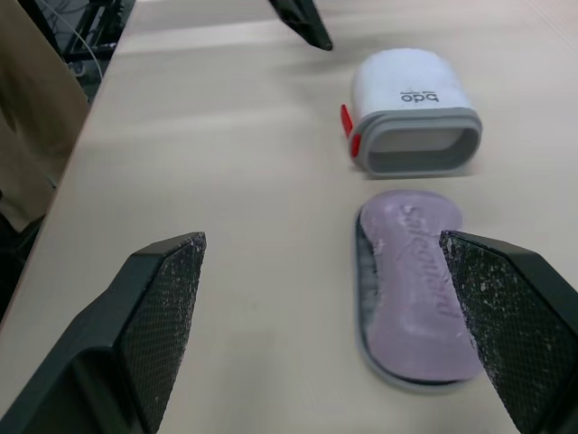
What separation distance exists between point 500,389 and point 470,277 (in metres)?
0.03

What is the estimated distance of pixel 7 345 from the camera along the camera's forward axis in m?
0.17

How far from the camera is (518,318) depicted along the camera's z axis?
68 mm

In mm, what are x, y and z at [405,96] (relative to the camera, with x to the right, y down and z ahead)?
(67, -70, 204)

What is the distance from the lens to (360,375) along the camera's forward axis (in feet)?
0.49

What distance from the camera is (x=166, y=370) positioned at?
2.84 inches

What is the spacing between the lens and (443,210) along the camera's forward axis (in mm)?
172

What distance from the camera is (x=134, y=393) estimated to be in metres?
0.06

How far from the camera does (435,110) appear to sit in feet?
0.65

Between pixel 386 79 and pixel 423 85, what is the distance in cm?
2.2

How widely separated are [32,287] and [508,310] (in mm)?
221

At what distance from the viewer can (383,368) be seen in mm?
146

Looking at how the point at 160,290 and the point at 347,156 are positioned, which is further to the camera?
the point at 347,156

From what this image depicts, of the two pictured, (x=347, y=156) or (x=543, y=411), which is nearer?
(x=543, y=411)

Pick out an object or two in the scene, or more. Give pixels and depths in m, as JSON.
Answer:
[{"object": "soap", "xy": [417, 290], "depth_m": 0.142}]

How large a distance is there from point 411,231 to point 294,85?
0.578ft

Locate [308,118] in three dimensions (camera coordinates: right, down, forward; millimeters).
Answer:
(13, -72, 260)

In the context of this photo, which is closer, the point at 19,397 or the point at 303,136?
the point at 19,397
